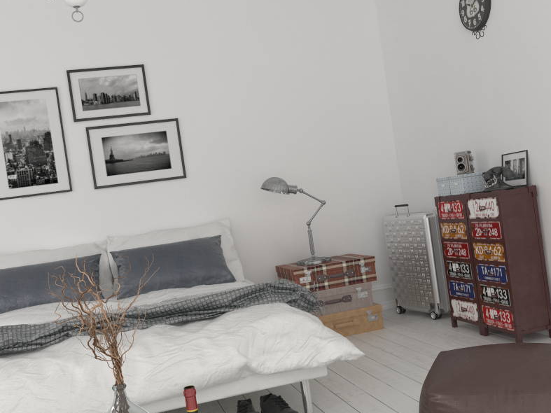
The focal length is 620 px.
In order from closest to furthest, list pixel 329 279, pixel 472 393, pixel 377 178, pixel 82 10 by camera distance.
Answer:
pixel 472 393
pixel 329 279
pixel 82 10
pixel 377 178

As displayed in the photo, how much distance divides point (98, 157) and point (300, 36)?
1.98 meters

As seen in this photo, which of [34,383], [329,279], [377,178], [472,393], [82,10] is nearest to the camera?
[472,393]

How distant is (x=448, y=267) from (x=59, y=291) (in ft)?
8.75

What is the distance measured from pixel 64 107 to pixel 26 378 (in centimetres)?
277

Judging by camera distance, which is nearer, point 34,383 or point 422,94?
point 34,383

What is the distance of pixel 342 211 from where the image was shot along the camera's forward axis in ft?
17.6

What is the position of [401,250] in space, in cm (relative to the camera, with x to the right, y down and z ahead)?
(101, 36, 498)

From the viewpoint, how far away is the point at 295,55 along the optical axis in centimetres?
531

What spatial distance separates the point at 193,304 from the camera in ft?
10.3

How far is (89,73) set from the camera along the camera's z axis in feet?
16.0

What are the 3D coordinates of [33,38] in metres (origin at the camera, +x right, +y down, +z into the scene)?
(-1.86, -1.29, 4.78)

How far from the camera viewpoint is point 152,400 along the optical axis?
260cm

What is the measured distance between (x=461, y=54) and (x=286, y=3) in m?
1.68

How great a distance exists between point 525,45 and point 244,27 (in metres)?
2.36

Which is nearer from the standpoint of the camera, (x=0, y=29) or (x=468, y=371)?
(x=468, y=371)

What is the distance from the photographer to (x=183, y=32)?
200 inches

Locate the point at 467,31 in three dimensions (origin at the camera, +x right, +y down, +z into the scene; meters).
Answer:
(1.31, -1.19, 4.26)

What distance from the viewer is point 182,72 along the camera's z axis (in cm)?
506

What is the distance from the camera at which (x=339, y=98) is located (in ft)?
17.7

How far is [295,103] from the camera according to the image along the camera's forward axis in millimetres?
5300

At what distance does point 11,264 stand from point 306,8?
3154 millimetres

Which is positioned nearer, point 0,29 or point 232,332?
point 232,332
